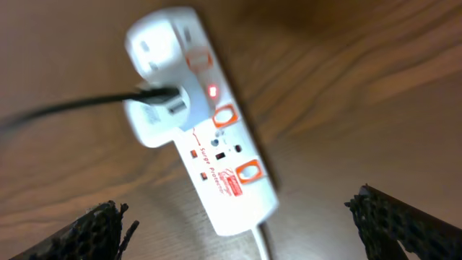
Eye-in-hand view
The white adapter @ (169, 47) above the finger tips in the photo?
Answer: yes
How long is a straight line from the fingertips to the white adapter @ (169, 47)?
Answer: 16.4 cm
